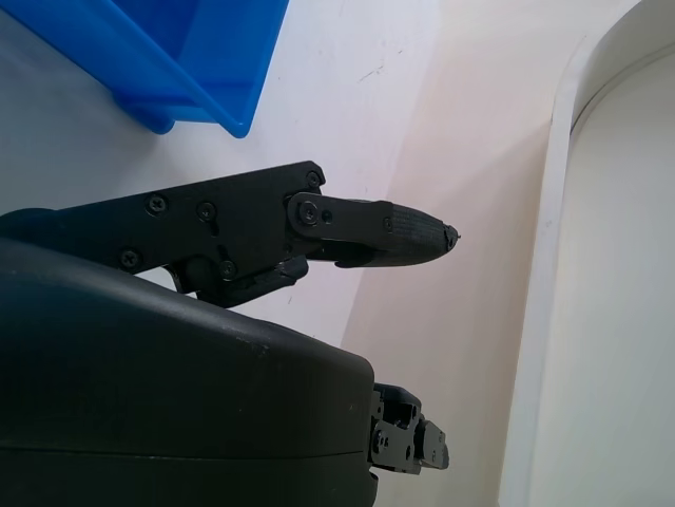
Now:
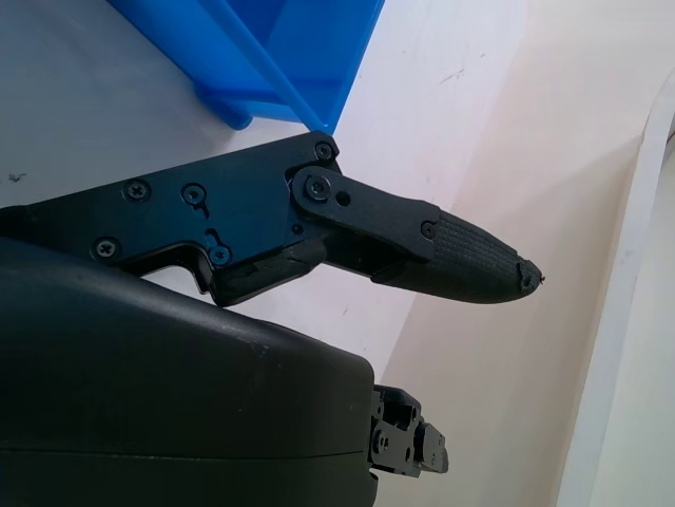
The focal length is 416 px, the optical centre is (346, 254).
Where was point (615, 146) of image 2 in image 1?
[531, 129]
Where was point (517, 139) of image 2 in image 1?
[444, 129]
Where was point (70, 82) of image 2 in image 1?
out of view
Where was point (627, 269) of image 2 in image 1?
[547, 239]
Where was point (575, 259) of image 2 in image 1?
[505, 235]
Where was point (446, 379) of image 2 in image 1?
[399, 360]
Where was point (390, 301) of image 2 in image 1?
[334, 289]
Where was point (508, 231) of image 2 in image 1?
[444, 216]
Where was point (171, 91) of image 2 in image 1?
[89, 101]
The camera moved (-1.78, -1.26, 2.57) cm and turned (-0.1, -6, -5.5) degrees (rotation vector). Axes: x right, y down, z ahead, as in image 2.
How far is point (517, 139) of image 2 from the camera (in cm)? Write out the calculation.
Same point in image 1: (444, 129)
Lens distortion: small
With the camera's turn undone = (444, 129) rotated by (0.1, 6, 5.5) degrees = (503, 137)
Parallax in x = 503 - 517 = -14 px
Pixels from centre = 503 - 346 = 157 px
Depth = (focal length * move right - pixels from centre * move ahead) / parallax = (416 * (-1.78) - 157 * 2.57) / (-14) = (-740.48 - 403.49) / (-14) = -1143.97 / (-14) = 81.7 cm
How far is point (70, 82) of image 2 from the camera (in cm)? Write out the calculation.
Same point in image 1: out of view, so can't triangulate
Depth: about 18.1 cm
